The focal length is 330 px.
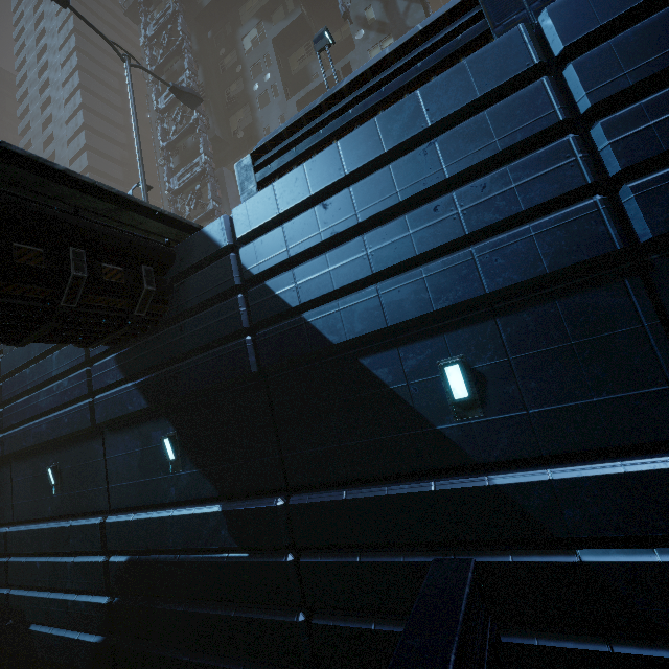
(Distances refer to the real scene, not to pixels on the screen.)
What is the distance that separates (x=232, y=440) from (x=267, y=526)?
70.8 inches

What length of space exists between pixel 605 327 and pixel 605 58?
340cm

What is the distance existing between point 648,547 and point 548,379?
6.76 feet

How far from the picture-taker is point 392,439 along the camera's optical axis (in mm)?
5398

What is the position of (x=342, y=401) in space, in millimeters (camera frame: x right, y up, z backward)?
(138, -1183, -5871)

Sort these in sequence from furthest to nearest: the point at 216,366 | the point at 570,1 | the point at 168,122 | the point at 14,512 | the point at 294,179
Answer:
the point at 168,122
the point at 14,512
the point at 216,366
the point at 294,179
the point at 570,1

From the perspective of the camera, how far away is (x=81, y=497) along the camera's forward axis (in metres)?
9.62

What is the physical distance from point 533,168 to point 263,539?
24.4 feet

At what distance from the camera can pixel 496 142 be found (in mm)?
4758

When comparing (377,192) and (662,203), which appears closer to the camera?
(662,203)

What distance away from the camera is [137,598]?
8.00 m

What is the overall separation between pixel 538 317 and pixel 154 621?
9.97 meters

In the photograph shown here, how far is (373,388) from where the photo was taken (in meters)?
5.61

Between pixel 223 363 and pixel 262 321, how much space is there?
52.0 inches

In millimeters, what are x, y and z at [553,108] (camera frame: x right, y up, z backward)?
(2910, 3008, -4445)

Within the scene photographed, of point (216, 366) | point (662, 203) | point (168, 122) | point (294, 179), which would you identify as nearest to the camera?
point (662, 203)

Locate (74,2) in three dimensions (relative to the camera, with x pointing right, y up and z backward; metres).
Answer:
(-34.53, 44.12, -44.47)

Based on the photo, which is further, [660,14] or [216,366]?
[216,366]

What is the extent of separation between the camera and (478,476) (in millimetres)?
4707

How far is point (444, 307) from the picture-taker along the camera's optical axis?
4.95 meters

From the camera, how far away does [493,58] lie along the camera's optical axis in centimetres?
485

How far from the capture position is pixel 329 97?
22.1 ft

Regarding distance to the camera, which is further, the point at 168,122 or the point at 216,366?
the point at 168,122
